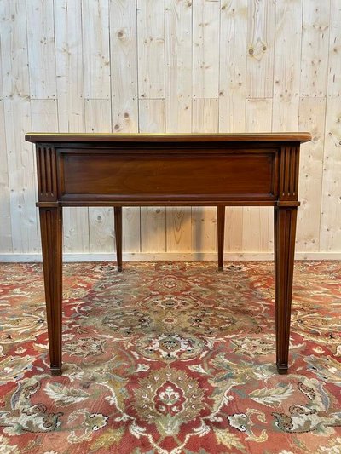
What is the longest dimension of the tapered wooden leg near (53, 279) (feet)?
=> Roughly 1.8 feet.
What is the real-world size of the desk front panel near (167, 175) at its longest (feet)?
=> Roughly 2.3 feet.
